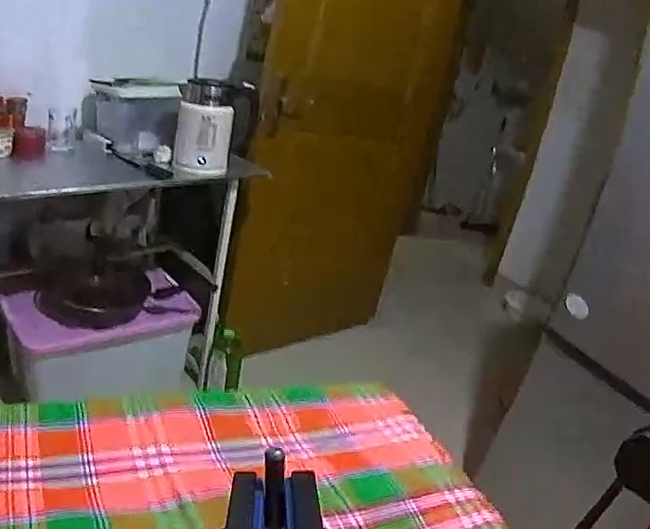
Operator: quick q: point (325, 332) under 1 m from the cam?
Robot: No
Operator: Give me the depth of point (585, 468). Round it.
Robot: 1.2 m
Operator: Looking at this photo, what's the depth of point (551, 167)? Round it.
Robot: 2.9 m
